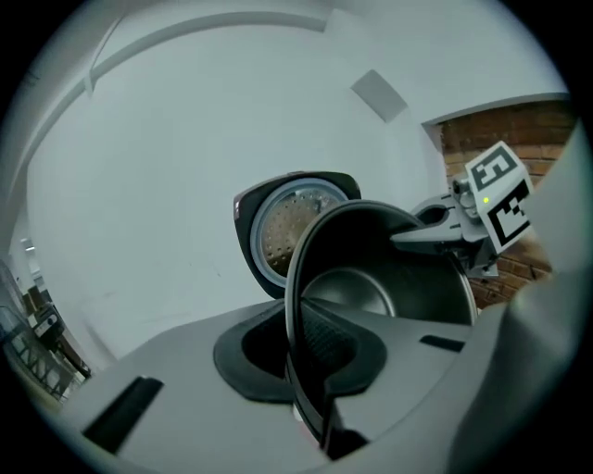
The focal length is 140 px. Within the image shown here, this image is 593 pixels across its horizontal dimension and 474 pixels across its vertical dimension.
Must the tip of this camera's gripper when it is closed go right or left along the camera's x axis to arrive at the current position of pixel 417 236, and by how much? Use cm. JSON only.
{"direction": "right", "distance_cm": 14.3}

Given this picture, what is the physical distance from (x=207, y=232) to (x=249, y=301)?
27.1 cm

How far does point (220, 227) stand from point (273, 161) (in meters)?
0.257

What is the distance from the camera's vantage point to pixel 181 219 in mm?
348

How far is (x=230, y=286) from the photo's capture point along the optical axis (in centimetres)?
42.2

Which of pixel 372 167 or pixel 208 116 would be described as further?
pixel 372 167

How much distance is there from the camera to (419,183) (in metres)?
0.467

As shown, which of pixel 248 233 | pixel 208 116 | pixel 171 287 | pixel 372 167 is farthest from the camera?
pixel 372 167

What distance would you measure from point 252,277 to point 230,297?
0.110 m

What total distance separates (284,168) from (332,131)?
23.8cm

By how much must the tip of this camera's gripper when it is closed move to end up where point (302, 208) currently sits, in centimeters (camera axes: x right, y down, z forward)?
(0.6, -10.0, 14.9)

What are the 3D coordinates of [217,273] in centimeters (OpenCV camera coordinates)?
(-24.8, 12.9, 40.4)

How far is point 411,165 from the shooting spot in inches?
18.46

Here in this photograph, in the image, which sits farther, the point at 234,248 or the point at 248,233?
the point at 234,248

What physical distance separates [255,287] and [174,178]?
429 millimetres

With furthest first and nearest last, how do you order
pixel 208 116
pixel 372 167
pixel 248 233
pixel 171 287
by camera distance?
1. pixel 372 167
2. pixel 171 287
3. pixel 208 116
4. pixel 248 233

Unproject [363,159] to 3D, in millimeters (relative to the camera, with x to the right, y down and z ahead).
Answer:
(278, -299, 494)

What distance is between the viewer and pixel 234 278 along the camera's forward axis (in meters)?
0.422

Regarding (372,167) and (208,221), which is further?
(372,167)

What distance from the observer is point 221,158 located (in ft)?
1.163

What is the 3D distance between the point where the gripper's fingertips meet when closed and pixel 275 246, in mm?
160

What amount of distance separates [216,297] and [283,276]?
30.5 cm

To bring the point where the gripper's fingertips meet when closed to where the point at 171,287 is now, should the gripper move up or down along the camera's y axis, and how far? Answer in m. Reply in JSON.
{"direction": "down", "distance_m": 0.130}

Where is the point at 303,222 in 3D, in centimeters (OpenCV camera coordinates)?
(1.7, -2.1, 26.8)

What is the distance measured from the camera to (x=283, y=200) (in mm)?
238

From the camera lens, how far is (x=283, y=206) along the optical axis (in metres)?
0.243

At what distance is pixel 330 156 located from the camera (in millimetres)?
452
